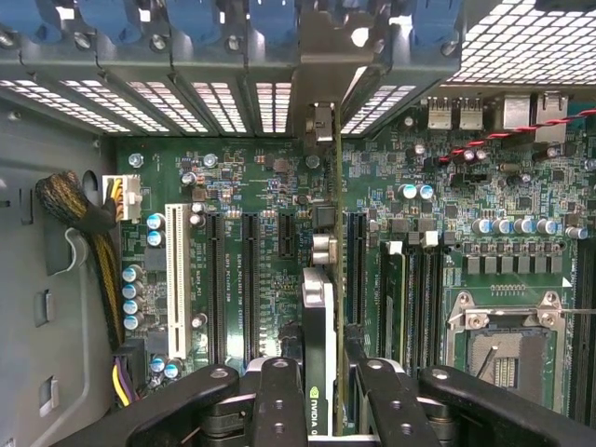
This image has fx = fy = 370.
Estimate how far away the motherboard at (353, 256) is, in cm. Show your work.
Real span ≈ 27.6 cm
Opposite edges: (121, 243), (575, 269)
Apparent span = √((575 - 121)² + (269 - 243)²) = 455 px
Depth = focal length · real span / apparent span = 370 · 27.6 / 455 = 22.4 cm
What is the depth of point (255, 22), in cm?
9.2
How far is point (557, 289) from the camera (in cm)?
22.6
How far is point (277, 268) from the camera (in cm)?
21.6
